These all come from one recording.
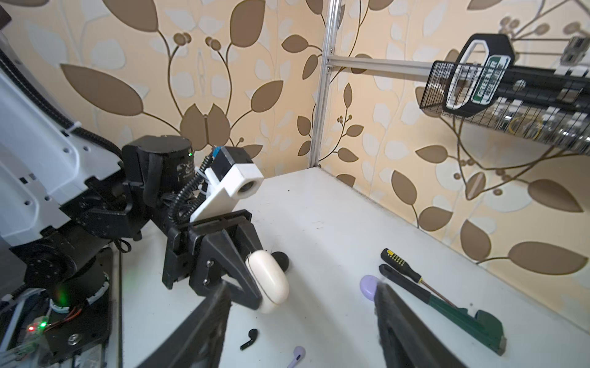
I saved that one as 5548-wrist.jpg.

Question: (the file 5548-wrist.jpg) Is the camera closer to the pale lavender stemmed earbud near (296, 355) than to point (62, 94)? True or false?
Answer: true

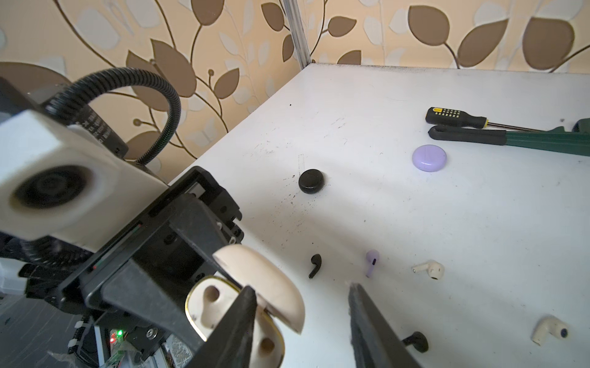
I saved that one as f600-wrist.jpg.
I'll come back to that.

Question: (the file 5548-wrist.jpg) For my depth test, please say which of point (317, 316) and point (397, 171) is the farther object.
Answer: point (397, 171)

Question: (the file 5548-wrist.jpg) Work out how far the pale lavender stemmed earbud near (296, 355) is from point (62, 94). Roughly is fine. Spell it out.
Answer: sixty-nine centimetres

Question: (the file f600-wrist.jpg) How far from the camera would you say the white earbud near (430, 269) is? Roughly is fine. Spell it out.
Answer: twenty-six centimetres

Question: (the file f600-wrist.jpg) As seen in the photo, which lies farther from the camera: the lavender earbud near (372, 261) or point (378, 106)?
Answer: point (378, 106)

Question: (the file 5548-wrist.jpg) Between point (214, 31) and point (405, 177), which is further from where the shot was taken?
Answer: point (405, 177)

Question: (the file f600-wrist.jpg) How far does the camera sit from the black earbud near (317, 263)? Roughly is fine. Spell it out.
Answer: thirty centimetres

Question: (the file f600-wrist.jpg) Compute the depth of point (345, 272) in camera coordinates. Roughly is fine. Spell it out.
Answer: twenty-eight centimetres

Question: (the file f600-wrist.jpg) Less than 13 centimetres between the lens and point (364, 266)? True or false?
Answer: false

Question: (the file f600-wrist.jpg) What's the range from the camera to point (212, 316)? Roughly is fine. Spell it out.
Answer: ten centimetres

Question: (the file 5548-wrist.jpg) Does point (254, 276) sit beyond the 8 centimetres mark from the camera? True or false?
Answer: true

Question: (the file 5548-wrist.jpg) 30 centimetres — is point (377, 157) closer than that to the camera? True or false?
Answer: false

